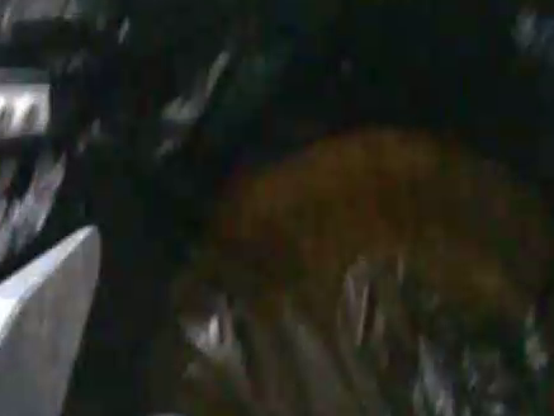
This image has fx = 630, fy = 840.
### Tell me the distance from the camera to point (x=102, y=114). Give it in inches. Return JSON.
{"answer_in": 10.2}

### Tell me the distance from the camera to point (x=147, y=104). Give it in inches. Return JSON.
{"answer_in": 10.6}

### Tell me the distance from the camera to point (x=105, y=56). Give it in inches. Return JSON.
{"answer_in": 9.8}

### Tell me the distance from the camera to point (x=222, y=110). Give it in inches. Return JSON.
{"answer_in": 11.3}

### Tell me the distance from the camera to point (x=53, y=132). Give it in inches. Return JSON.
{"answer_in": 9.8}

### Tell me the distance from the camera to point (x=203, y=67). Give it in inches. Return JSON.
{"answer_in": 10.6}

